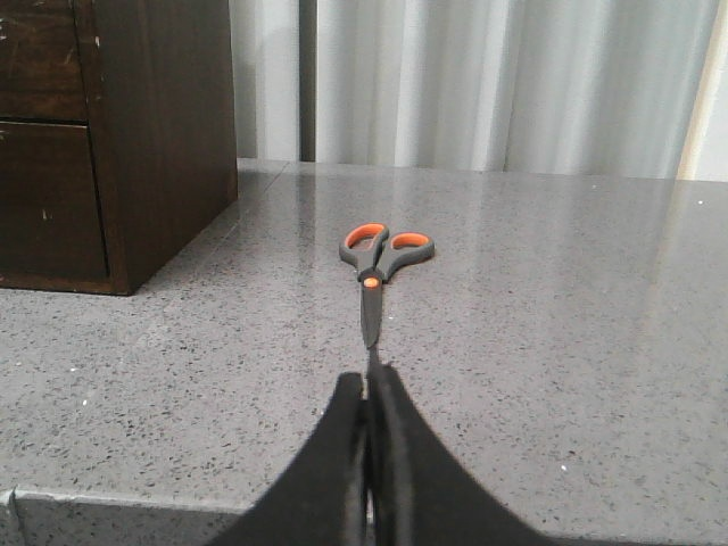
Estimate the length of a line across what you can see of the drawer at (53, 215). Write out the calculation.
True size ≈ 9.9 cm
Opposite edges: (53, 125), (53, 275)
Size in pixels = 275 - 125 = 150 px
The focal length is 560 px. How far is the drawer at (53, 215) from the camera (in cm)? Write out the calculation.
Depth = focal length × true size / size in pixels = 560 × 9.9 / 150 = 37.0 cm
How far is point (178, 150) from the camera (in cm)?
43.7
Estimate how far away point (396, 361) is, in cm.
31.8
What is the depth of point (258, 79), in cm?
75.4
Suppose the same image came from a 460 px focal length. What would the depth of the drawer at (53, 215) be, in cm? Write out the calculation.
Depth = focal length × true size / size in pixels = 460 × 9.9 / 150 = 30.4 cm
